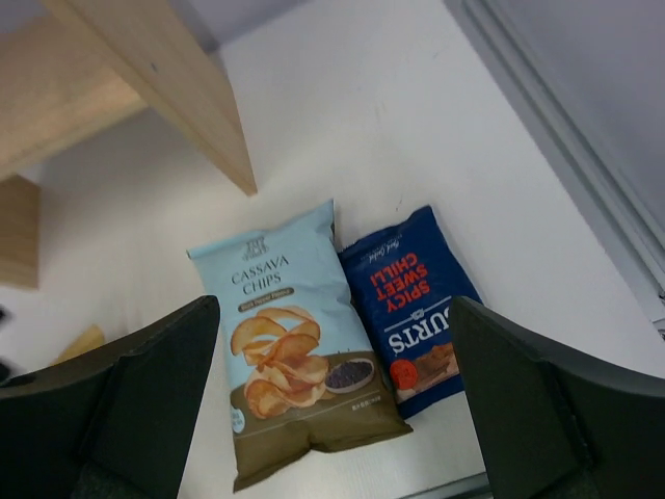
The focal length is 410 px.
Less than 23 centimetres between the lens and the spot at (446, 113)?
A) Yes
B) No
B
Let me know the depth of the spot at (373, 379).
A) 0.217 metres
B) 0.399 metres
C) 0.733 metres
B
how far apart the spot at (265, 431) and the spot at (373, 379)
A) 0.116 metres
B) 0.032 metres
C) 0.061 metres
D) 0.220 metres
A
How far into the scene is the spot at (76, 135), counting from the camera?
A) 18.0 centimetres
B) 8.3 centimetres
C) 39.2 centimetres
C
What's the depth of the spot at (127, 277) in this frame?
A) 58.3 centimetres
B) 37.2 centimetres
A
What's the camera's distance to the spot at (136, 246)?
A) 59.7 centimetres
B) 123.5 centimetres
A
